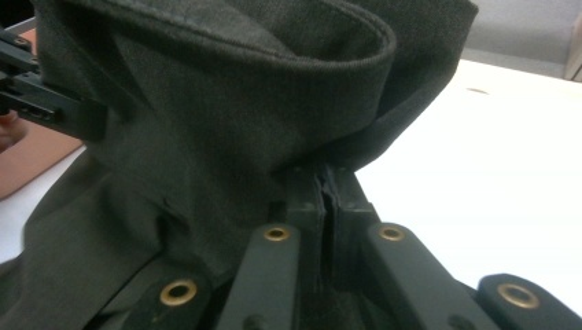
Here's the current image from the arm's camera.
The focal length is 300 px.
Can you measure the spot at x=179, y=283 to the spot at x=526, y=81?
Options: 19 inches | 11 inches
19 inches
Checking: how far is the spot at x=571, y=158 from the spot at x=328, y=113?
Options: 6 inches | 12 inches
12 inches
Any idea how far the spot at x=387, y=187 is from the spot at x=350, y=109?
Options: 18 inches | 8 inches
8 inches
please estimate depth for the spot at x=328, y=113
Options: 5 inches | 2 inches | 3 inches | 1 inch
3 inches
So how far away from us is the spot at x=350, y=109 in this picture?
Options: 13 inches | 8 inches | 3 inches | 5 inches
3 inches
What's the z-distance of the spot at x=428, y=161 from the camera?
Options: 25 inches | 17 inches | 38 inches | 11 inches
11 inches
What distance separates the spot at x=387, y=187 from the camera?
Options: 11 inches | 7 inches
11 inches
